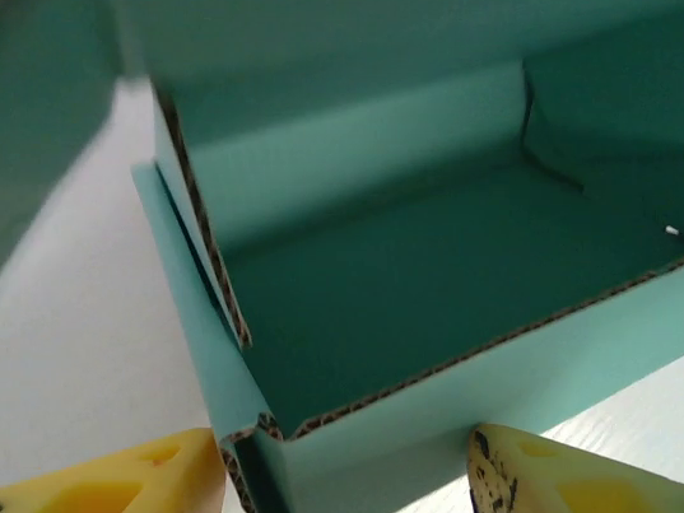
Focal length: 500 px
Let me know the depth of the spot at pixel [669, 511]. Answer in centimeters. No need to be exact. 6 cm
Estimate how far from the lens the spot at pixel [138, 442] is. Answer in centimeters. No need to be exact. 15 cm
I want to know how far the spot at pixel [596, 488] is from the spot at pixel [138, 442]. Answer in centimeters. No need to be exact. 13 cm
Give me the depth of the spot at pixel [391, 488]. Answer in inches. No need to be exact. 3 in
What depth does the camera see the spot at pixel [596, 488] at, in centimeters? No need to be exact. 7 cm
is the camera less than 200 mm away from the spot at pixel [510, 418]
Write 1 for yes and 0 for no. 1
